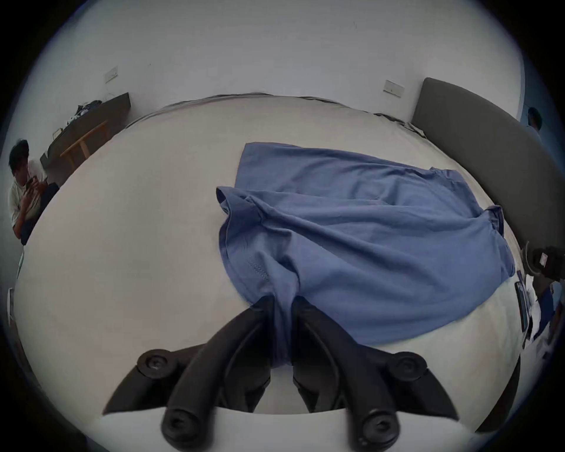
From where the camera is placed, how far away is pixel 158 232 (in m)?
0.155

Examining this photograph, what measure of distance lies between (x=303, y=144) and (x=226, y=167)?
0.172 meters

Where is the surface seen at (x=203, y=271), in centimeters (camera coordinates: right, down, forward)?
(-7.0, 4.0, 13.4)

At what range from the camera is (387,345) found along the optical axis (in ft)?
0.356

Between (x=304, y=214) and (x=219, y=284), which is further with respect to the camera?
(x=304, y=214)

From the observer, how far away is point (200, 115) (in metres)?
0.487

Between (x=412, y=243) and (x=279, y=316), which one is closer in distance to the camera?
(x=279, y=316)

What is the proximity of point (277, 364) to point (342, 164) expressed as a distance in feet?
0.966

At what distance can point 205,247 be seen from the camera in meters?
0.150

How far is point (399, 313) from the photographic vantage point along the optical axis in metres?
0.115

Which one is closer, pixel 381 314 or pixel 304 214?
pixel 381 314

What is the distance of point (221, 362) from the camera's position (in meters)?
0.046

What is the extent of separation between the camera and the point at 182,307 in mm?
111

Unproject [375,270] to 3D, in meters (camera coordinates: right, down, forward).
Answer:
(0.086, 0.041, 0.138)

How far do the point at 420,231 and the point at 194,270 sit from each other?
0.869 ft

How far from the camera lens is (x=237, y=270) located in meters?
0.136

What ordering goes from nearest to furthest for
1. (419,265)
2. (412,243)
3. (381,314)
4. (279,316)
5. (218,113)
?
(279,316)
(381,314)
(419,265)
(412,243)
(218,113)

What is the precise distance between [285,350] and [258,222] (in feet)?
0.376

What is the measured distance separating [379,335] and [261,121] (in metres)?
0.525

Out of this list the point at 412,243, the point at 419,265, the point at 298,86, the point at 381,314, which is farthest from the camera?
the point at 298,86

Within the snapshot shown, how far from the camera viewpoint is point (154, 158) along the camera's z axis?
0.268 m

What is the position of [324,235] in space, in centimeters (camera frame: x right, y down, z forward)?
(4.0, 0.8, 15.5)
